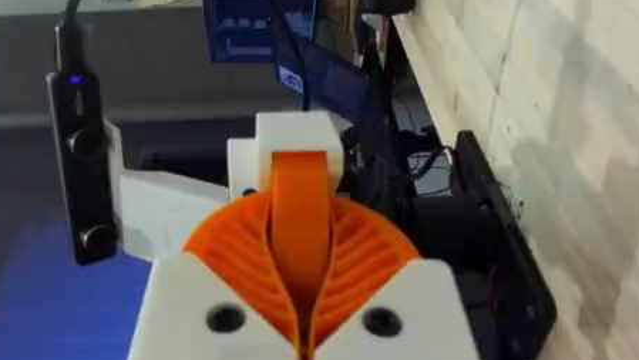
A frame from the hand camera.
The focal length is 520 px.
measured distance the point at (204, 134) to the orange wedge at (303, 199) (cm) ... 309
measured distance the point at (591, 286) to the point at (624, 211) (cm) ... 5
measured distance the point at (114, 239) to the point at (51, 222) (cm) ... 284
measured distance the point at (632, 187) to the point at (23, 205) (cm) ... 322
the orange wedge at (303, 199) camera range (cm) ... 14
farther from lens, the point at (114, 239) or the point at (632, 187) ... point at (114, 239)
